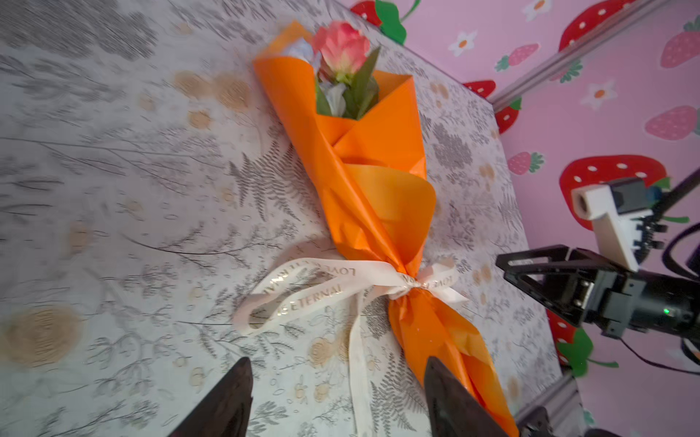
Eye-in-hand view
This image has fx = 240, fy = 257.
[request] Which is nearer in depth, the spot at pixel [87, 72] or the spot at pixel [579, 271]?
[reply] spot at pixel [87, 72]
[request] What is the distance between the camera and the spot at pixel [282, 298]? Measure in mm. Just the number.
[reply] 267
[request] I'd like the distance from the camera to the spot at pixel [575, 345]. Measure in mm. Just the number.
[reply] 612
